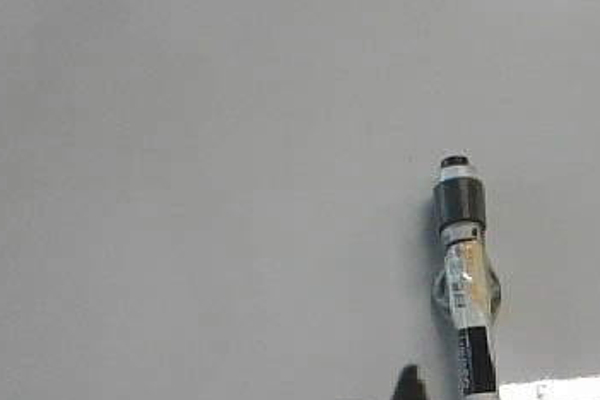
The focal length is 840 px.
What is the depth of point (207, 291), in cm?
37.9
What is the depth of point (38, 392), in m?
0.371
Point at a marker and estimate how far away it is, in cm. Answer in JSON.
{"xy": [467, 305], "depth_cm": 35.1}
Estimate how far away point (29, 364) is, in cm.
37.4
